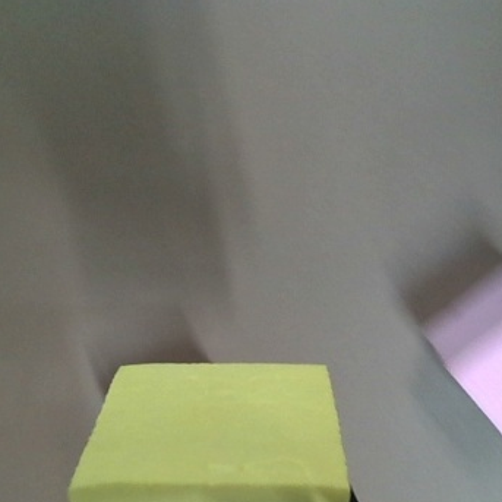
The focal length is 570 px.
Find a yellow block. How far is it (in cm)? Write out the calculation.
Location: (211, 486)
Endpoints: (70, 496), (349, 496)
Size in pixels = 349 - 70 = 279 px
True size ≈ 5.7 cm
Distance = focal length * true size / size in pixels = 570 * 5.7 / 279 = 11.6 cm
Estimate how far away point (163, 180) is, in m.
0.307
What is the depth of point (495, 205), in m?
0.294
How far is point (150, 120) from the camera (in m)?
0.303
